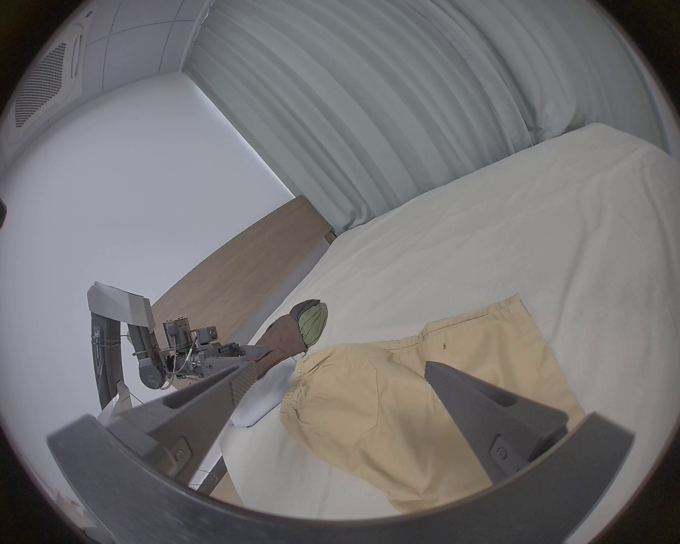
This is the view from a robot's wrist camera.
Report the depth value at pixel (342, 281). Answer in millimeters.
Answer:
About 745mm
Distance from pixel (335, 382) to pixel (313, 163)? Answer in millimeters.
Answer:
About 1328mm
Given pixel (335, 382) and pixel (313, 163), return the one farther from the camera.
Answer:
Pixel (313, 163)
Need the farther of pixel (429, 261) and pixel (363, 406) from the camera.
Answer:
Pixel (429, 261)
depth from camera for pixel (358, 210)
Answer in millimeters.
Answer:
About 1337mm
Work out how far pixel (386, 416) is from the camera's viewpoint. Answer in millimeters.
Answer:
About 209mm
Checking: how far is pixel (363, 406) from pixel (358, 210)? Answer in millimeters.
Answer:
About 1289mm
